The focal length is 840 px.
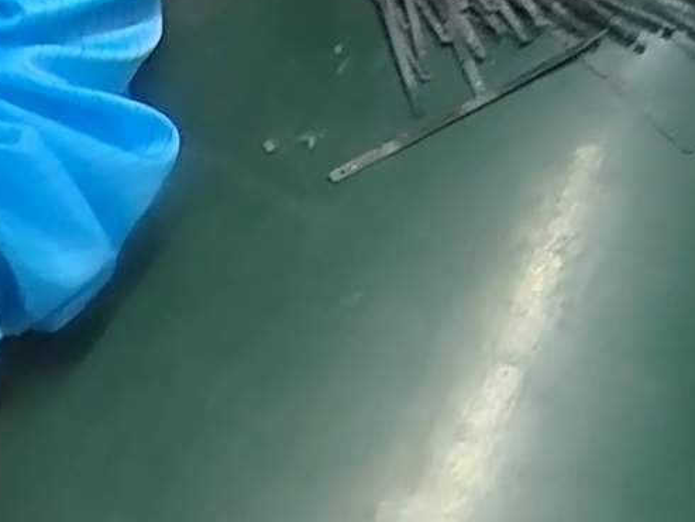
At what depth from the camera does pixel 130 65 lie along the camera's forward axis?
0.867 ft

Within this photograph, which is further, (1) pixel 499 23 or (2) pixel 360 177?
(1) pixel 499 23

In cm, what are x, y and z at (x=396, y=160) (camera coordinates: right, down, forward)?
(1.7, -3.5, 30.3)

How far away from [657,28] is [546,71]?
53 millimetres

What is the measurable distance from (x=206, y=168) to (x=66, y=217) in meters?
0.08

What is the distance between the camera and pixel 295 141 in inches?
11.97

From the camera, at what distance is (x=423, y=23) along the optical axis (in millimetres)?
348

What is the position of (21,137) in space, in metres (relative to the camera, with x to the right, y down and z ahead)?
(-0.083, -0.032, 0.213)

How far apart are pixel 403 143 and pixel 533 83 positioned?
0.06 m

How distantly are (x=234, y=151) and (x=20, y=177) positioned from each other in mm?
100

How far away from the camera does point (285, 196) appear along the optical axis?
29.2cm

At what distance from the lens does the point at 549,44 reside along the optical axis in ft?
1.12

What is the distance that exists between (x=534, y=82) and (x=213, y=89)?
4.81 inches

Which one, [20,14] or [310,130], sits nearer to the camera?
[20,14]

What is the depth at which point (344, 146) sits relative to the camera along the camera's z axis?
0.30 metres

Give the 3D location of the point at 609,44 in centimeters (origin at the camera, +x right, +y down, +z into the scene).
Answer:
(10.3, -8.5, 34.5)

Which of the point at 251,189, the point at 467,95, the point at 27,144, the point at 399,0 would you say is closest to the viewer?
the point at 27,144

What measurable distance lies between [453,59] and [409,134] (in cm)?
4.5

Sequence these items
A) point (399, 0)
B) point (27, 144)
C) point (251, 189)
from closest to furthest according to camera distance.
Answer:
point (27, 144) → point (251, 189) → point (399, 0)

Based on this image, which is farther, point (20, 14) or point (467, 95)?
point (467, 95)

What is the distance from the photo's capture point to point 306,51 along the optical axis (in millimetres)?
335

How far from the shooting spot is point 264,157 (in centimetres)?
30.0

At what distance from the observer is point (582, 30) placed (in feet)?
1.15
